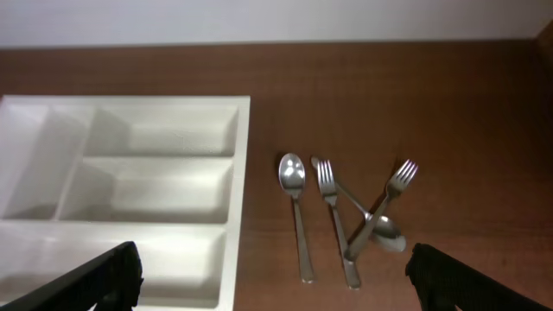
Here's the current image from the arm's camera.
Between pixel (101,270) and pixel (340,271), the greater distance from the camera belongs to pixel (340,271).
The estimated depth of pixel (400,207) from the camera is 43.0 cm.
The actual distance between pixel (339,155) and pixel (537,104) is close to 39.9 cm.
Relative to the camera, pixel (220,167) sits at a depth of 43.2 cm.
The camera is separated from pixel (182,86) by 55.5 cm.
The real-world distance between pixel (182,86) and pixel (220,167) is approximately 22.1 cm.
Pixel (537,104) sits 52.2 cm from the camera.
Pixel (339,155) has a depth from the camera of 47.5 cm.
